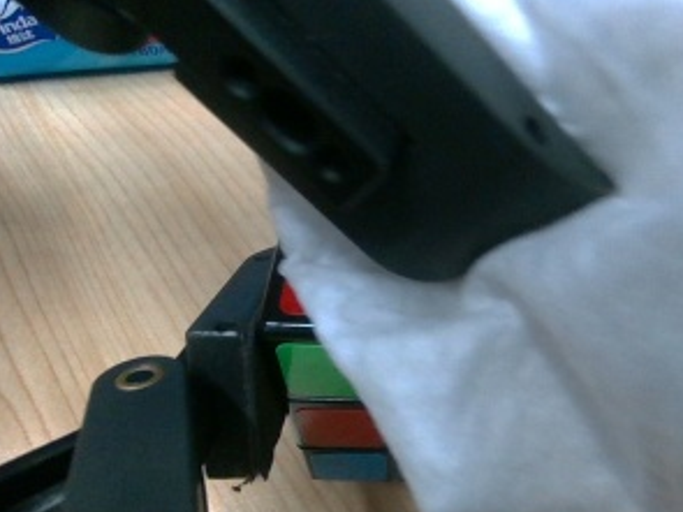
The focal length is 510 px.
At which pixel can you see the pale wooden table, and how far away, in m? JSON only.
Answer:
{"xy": [45, 249], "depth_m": 0.182}

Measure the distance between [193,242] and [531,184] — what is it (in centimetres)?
16.0

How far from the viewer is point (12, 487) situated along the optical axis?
78mm

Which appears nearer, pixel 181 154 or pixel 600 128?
pixel 600 128

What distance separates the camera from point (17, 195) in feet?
0.651

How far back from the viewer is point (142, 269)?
176 millimetres

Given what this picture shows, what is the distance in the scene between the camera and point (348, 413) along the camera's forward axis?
0.095m

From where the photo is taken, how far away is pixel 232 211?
0.633 ft

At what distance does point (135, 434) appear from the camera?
2.77 inches

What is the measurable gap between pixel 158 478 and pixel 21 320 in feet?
0.410

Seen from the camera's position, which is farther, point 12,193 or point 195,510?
point 12,193

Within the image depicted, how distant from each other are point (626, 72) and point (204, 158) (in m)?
0.194

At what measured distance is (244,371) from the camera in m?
0.083

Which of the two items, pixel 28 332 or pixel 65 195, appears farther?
pixel 65 195

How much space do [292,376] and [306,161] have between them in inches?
2.24

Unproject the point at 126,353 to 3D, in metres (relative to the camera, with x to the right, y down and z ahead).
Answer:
(-0.063, 0.029, 0.156)

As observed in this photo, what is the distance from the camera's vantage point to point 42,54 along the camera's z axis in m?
0.231

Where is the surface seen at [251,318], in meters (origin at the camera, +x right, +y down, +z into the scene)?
(-0.015, 0.011, 0.087)
